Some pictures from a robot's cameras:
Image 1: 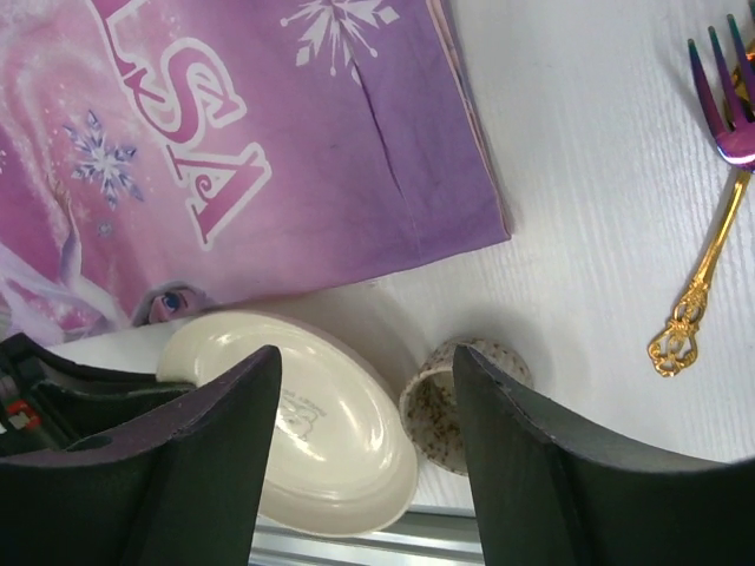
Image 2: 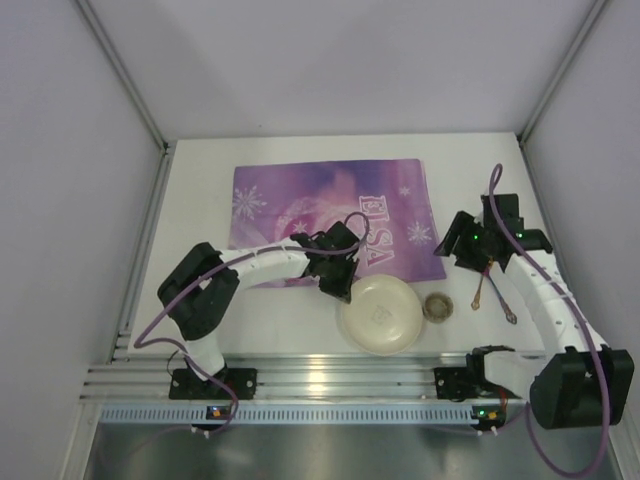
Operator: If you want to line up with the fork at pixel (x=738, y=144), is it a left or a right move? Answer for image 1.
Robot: For the fork at pixel (x=738, y=144), it's right.
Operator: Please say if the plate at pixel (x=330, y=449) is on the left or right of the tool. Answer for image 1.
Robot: left
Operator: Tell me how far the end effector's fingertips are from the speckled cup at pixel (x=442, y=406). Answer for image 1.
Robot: About 5.9 in straight-line.
